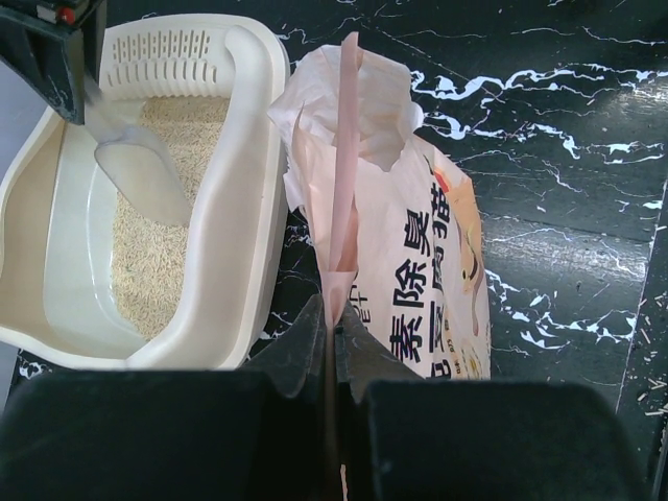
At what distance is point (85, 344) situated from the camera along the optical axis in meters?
0.435

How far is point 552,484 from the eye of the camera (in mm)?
29

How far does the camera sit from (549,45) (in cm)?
37.7

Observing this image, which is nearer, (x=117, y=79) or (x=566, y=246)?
(x=566, y=246)

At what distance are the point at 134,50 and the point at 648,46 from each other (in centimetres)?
48.4

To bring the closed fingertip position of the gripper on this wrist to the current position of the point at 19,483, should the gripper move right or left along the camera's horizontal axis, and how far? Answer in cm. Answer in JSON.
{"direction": "left", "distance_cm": 2.1}

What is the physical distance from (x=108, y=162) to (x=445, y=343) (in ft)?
1.032

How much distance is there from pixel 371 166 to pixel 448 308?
0.104 metres

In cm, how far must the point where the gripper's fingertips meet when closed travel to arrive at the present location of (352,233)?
4.1

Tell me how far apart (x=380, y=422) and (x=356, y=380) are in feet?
0.138

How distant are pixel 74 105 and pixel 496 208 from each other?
0.358 m

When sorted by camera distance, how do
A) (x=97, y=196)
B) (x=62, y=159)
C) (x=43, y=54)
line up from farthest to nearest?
1. (x=97, y=196)
2. (x=62, y=159)
3. (x=43, y=54)

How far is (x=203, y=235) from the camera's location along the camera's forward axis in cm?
31.1

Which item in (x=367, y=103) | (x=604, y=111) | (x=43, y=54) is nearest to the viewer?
(x=367, y=103)

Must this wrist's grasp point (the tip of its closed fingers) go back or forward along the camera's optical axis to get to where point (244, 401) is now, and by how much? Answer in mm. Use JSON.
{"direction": "back", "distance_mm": 116}

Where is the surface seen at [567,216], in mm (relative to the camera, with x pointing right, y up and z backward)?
(207, 34, -361)

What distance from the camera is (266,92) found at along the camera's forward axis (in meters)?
0.359

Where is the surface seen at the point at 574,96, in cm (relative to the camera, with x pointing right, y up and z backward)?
(21.8, 14.4, -36.7)

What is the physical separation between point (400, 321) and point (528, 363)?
23.9 centimetres

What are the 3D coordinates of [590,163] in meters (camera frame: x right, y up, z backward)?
(0.227, 0.081, -0.359)

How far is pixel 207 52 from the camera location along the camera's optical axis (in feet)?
1.248

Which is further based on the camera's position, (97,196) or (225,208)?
(97,196)

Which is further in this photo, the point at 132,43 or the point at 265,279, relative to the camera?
the point at 132,43

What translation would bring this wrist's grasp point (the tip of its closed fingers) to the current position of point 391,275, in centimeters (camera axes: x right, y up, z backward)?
(2.7, 1.0, -3.2)

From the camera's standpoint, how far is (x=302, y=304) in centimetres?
43.5

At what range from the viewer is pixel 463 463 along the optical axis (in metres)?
0.030

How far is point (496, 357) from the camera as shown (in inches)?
14.59
